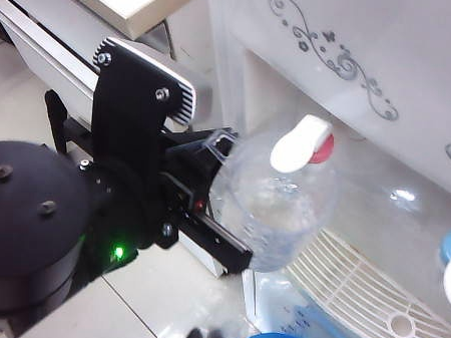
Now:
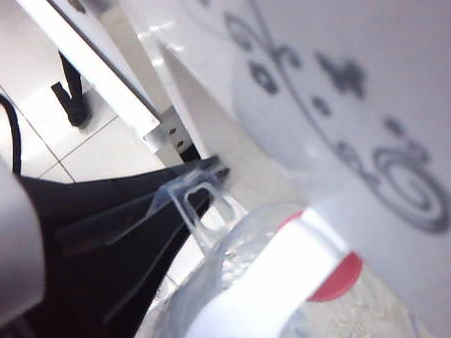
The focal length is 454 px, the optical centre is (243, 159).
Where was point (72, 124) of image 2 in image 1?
hidden
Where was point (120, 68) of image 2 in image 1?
hidden
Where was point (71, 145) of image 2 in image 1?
hidden
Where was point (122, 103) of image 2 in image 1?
hidden
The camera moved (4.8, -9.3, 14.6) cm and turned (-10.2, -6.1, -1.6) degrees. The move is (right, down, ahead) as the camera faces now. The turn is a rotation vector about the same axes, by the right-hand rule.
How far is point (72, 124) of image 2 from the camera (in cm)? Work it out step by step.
In image 1: hidden, so can't triangulate
Depth: about 112.0 cm
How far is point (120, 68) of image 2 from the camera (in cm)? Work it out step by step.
In image 1: hidden, so can't triangulate
Depth: about 37.8 cm
